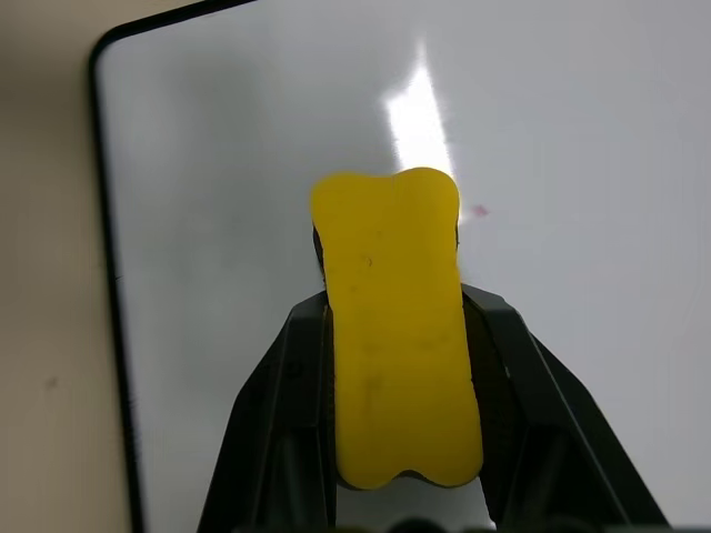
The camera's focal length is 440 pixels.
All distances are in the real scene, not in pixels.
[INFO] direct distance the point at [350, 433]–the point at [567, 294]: 72 millimetres.
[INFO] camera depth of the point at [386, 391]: 76 millimetres.
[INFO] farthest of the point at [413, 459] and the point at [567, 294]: The point at [567, 294].
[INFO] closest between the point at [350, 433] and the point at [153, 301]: The point at [350, 433].
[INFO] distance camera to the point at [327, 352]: 73 millimetres.
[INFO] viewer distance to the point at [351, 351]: 79 millimetres.
